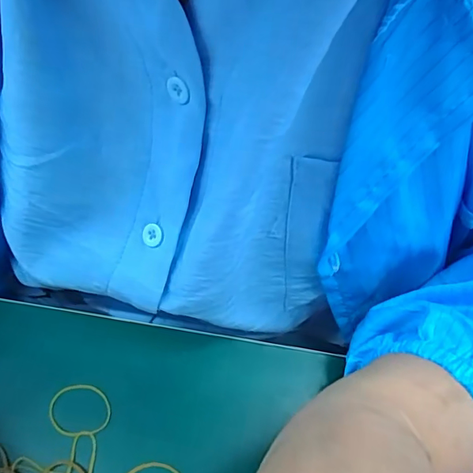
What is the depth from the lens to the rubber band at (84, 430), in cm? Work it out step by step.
Opposite edges: (48, 410), (111, 410)
Actual size across the view ≈ 3.6 cm
Size in the image = 111 − 48 = 63 px
Focal length ≈ 460 px
Distance = focal length × actual size ÷ size in the image = 460 × 3.6 ÷ 63 = 26.3 cm
